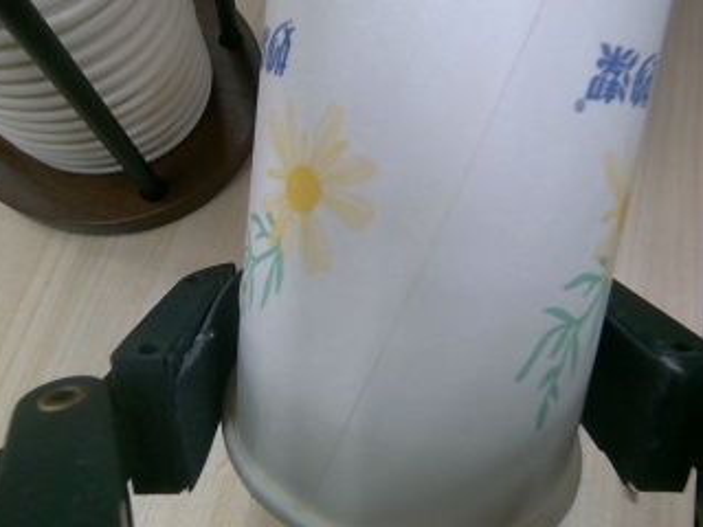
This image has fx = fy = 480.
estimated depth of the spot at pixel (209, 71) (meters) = 0.164
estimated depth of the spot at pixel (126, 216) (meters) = 0.152
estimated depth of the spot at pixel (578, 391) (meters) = 0.062
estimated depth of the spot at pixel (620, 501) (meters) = 0.153
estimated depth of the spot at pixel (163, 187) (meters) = 0.154
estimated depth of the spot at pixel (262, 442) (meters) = 0.064
